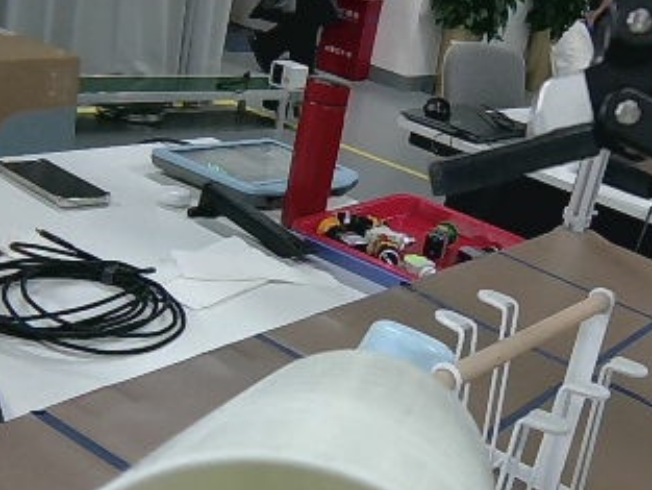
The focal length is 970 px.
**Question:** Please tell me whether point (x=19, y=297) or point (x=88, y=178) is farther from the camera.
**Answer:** point (x=88, y=178)

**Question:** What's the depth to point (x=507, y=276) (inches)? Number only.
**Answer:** 47.5

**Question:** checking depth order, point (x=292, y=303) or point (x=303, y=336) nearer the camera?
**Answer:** point (x=303, y=336)

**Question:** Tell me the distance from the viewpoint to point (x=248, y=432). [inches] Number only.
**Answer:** 6.0

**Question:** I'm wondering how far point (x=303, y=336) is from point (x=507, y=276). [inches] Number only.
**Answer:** 14.7

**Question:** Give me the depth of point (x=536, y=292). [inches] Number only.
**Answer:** 46.0

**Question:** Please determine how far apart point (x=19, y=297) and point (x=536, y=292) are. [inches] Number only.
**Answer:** 23.1

